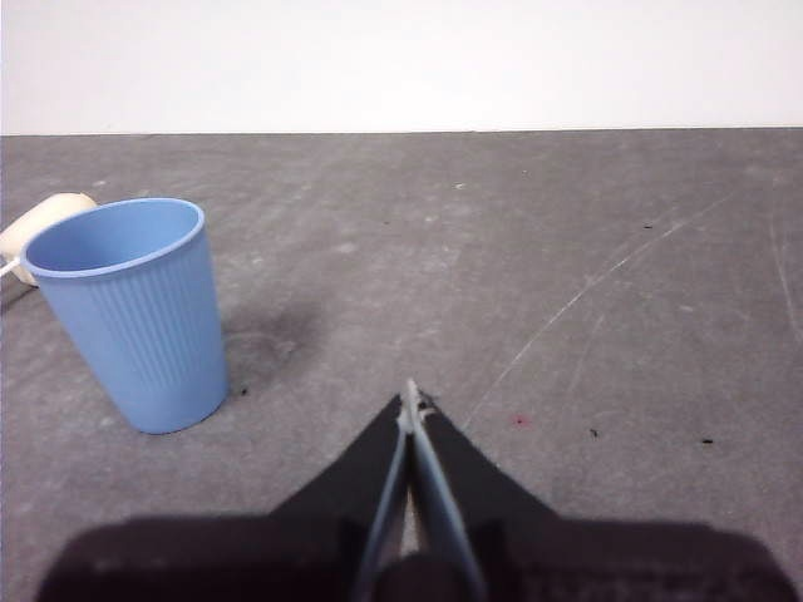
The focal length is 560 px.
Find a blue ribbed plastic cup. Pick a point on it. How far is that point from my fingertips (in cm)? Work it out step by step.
Where the fingertips would meet: pixel (411, 408), depth ≈ 13.4 cm
Blue ribbed plastic cup: pixel (121, 270), depth ≈ 24.4 cm
Ahead = object depth − fingertip depth = 24.4 − 13.4 = 11.0 cm
Right of the fingertips ≈ -12.4 cm
Down from the fingertips ≈ -3.8 cm
Straight-line distance = √(ahead² + right² + down²) = √(11.0² + (-12.4)² + (-3.8)²) = 17.0 cm
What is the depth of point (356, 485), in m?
0.087
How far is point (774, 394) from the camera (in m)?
0.301
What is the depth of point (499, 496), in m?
0.085
